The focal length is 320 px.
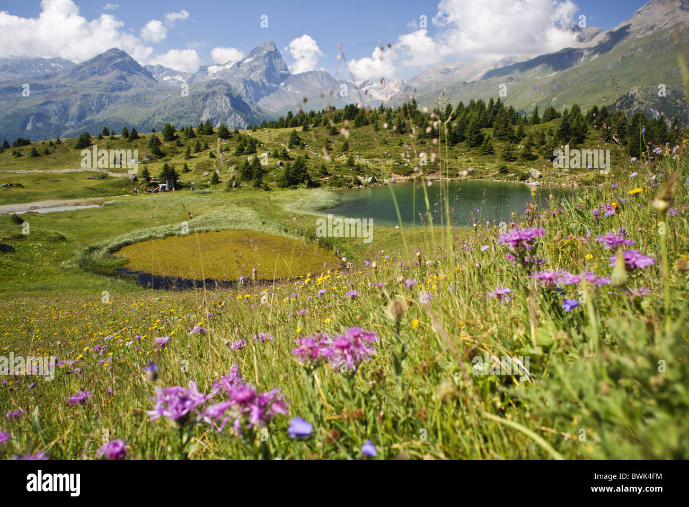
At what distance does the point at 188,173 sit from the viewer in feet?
194

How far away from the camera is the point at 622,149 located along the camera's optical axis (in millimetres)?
4609

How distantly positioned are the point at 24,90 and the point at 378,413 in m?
61.0

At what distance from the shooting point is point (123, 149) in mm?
75688

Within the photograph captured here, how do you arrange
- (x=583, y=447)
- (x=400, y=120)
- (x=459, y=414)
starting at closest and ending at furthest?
(x=583, y=447) → (x=459, y=414) → (x=400, y=120)

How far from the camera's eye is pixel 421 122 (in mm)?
3838

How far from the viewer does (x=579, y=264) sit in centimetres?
227

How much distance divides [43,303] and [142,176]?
174ft

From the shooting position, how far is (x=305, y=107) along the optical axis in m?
2.71

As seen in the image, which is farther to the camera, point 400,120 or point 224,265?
point 224,265

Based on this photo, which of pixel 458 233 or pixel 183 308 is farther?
pixel 458 233

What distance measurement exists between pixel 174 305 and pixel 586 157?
10089 millimetres

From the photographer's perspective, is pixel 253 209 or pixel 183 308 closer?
pixel 183 308

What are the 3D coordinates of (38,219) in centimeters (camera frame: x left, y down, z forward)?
(2599, -290, 2695)

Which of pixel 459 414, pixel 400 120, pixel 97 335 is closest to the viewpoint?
pixel 459 414

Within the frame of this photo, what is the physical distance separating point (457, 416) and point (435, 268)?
7.49ft

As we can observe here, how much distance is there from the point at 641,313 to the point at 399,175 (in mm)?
54887

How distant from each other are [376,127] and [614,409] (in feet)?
6.80

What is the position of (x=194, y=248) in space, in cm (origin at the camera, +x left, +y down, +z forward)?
(907, -27, 1922)

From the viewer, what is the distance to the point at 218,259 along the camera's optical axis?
56.3 ft

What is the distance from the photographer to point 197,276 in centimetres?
1552

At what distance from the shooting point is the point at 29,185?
52031mm

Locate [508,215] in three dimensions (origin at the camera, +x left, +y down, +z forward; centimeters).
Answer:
(-880, -206, 1703)
